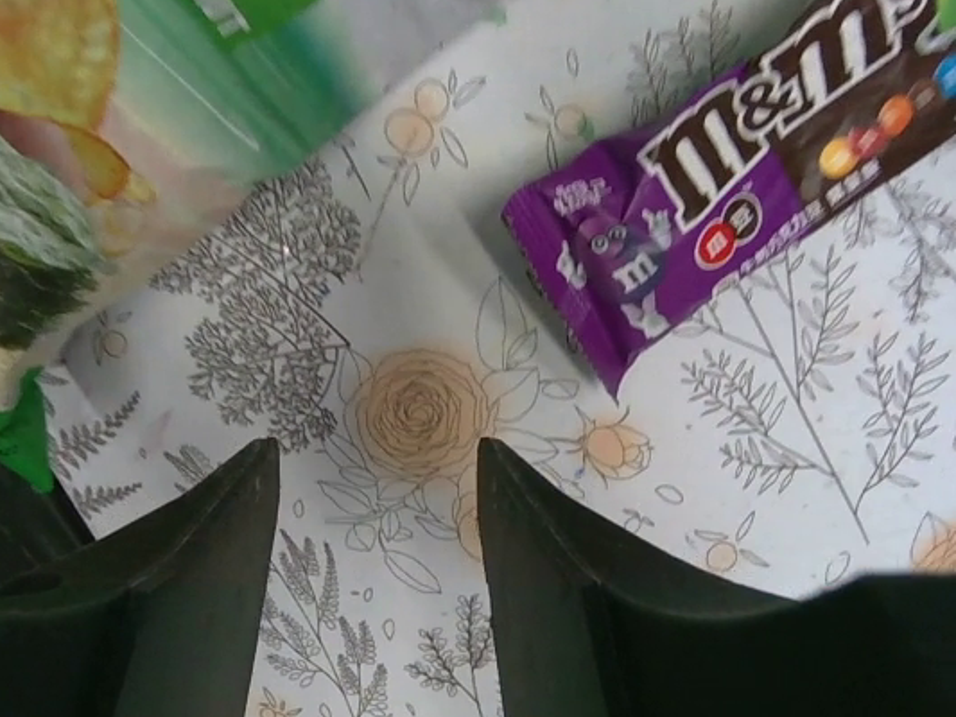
### right or left: which way should the chips bag at x=45, y=104 be moved, in this photo, to come into line with the gripper?
right

### Toward the chips bag at x=45, y=104: must the stray packet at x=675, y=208 shift left or right in the frame?
left

